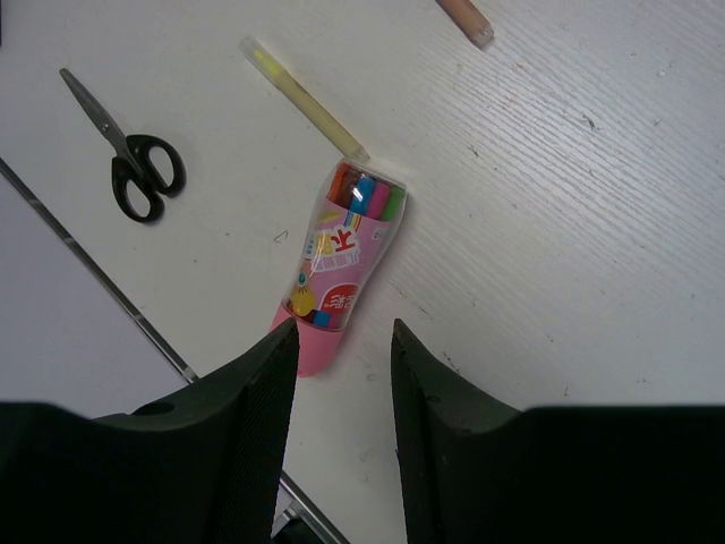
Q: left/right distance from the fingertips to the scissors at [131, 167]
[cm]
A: 17.2 cm left
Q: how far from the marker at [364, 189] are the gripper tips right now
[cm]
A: roughly 10.9 cm
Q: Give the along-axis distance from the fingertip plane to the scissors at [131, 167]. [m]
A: roughly 0.197 m
